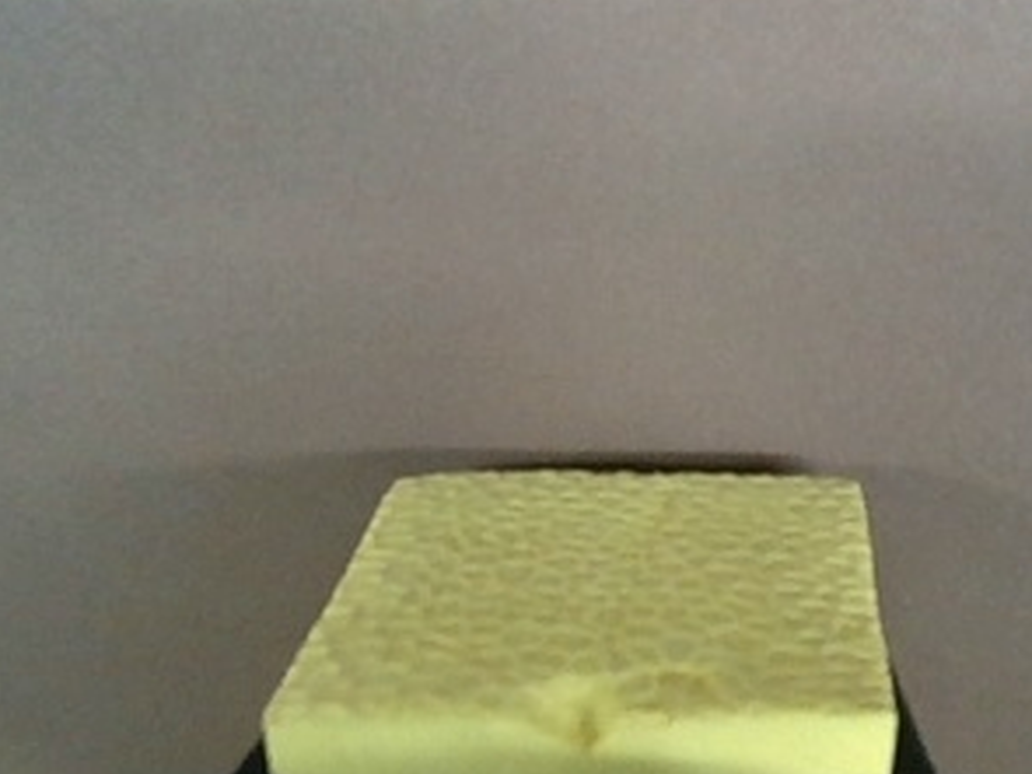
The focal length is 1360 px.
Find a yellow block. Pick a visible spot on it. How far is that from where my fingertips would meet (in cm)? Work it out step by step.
Where the fingertips would meet: at (608, 756), depth ≈ 16.4 cm
Yellow block: at (578, 726), depth ≈ 11.9 cm
Forward = object depth - fingertip depth = 11.9 - 16.4 = -4.5 cm
Right of the fingertips ≈ 0.0 cm
Down from the fingertips ≈ -2.0 cm
Distance = sqrt(forward^2 + right^2 + down^2) = sqrt((-4.5)^2 + 0.0^2 + (-2.0)^2) = 4.9 cm
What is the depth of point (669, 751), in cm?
11.9
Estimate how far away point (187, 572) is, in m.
0.187
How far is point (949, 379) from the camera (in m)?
0.179
